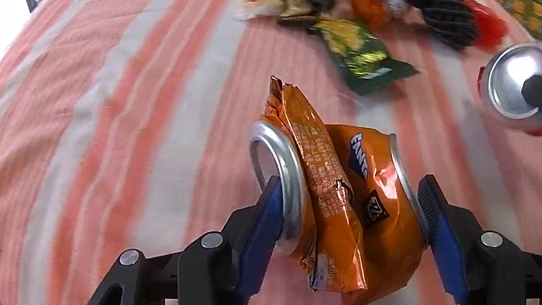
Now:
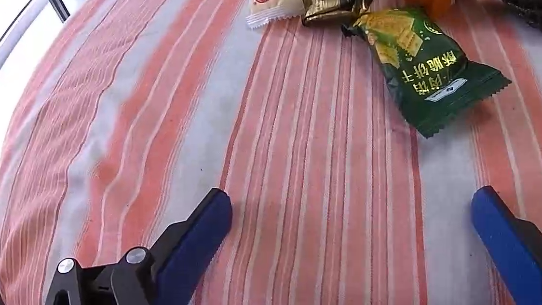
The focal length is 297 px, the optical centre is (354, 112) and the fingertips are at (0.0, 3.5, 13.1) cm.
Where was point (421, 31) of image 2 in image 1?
[363, 35]
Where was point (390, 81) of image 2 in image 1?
[339, 64]
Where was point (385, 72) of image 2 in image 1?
[336, 58]
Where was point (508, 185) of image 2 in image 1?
[414, 137]
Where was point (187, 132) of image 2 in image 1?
[189, 83]
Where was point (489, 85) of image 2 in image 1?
[404, 73]
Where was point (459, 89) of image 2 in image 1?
[384, 74]
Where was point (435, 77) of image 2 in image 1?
[368, 66]
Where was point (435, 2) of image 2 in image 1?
[375, 18]
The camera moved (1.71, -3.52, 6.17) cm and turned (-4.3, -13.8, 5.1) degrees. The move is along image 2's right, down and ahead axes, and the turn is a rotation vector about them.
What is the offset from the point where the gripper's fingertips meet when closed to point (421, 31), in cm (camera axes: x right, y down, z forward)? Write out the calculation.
Match in image 1: (363, 35)
Lens distortion: small
With the camera's turn undone = (363, 35) rotated by (4.3, 13.8, -5.1) degrees = (429, 4)
Shift in y = 4 - 31 = -27 px
Pixels from centre = 4 - 112 = -108 px
Depth = (focal length * move down - pixels from centre * move ahead) / shift = (297 * (-3.52) - (-108) * 6.17) / (-27) = (-1045.44 - (-666.36)) / (-27) = -379.08 / (-27) = 14.0 cm
Right of the camera ≈ 3.4 cm
Down from the camera ≈ -4.0 cm
From the fingertips = (right, down, depth) - fingertips = (3.4, -4.0, 14.0) - (0.0, 3.5, 13.1) = (3.4, -7.5, 0.9) cm
Is that point where the fingertips would close? no
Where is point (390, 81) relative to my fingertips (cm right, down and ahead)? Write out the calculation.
Match in image 1: (339, 64)
Lens distortion: small
With the camera's turn undone = (339, 64) rotated by (4.3, 13.8, -5.1) degrees = (406, 38)
Shift in y = 38 - 81 = -43 px
Pixels from centre = 38 - 112 = -74 px
Depth = (focal length * move down - pixels from centre * move ahead) / shift = (297 * (-3.52) - (-74) * 6.17) / (-43) = (-1045.44 - (-456.58)) / (-43) = -588.86 / (-43) = 13.7 cm
Right of the camera = (x - centre x) * depth / focal length = (390 - 354) * 13.7 / 297 = 1.7 cm
Down from the camera = (y - centre y) * depth / focal length = (81 - 112) * 13.7 / 297 = -1.4 cm
From the fingertips = (right, down, depth) - fingertips = (1.7, -1.4, 13.7) - (0.0, 3.5, 13.1) = (1.7, -4.9, 0.6) cm
Is that point where the fingertips would close? no
